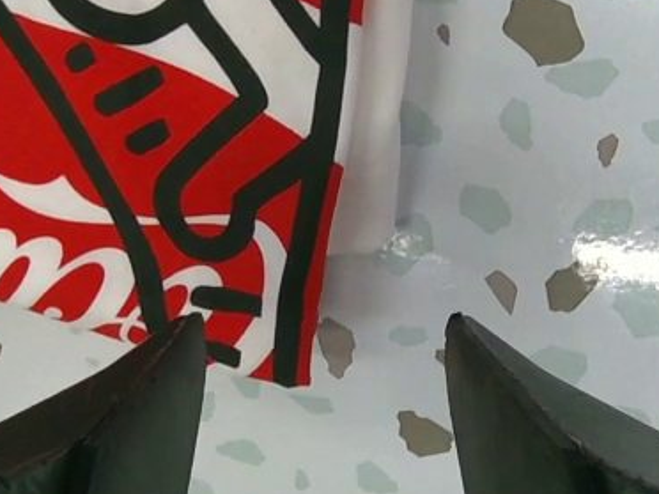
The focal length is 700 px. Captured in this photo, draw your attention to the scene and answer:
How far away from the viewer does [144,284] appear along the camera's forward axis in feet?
0.642

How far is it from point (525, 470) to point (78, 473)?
0.054 meters

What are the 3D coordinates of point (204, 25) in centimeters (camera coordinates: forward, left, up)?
(16.9, 3.0, 5.4)

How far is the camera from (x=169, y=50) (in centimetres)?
17.2

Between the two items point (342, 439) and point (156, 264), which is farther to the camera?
point (342, 439)

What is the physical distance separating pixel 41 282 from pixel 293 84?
0.095m

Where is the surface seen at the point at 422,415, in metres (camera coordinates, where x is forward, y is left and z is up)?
(0.222, -0.030, -0.054)

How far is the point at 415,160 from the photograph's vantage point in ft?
0.643

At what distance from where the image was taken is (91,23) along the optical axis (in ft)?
0.566

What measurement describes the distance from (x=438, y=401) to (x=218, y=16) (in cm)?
13.1

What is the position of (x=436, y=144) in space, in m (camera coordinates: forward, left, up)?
(0.193, -0.030, 0.028)

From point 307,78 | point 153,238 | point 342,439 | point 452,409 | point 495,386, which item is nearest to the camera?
point 495,386

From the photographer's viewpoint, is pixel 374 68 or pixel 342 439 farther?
pixel 342 439

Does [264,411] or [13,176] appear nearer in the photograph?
[13,176]

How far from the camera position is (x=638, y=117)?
0.179 metres

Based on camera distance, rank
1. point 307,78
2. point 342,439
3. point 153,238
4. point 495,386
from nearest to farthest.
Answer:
point 495,386 < point 307,78 < point 153,238 < point 342,439

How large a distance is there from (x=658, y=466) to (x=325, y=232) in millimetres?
119

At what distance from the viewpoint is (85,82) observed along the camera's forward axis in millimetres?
178

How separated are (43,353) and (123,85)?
4.63 inches

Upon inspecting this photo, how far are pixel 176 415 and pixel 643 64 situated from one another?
0.462ft

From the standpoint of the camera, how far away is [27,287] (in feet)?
0.662

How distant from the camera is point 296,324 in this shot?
0.193m

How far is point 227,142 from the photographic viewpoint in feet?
0.580
